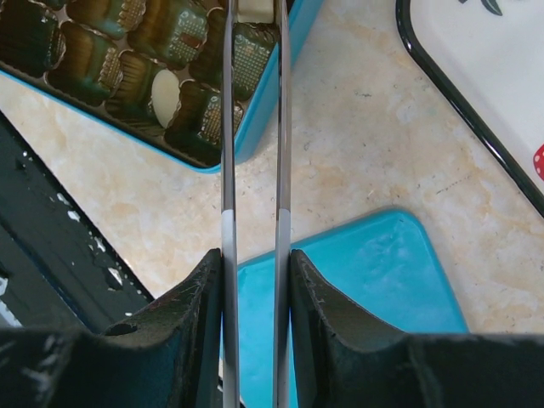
The estimated distance from the surface at (x=78, y=385) to the surface at (x=75, y=320) is 335 millimetres.
The surface at (x=394, y=162) appears at a camera distance of 258 millimetres.
The camera sees the surface at (x=162, y=215) at a depth of 293 millimetres.
The surface at (x=478, y=283) sits 266 millimetres from the camera.
Checking the surface at (x=75, y=320) against the surface at (x=78, y=385), the one with less depth is the surface at (x=78, y=385).
The depth of the surface at (x=535, y=159) is 241 millimetres.
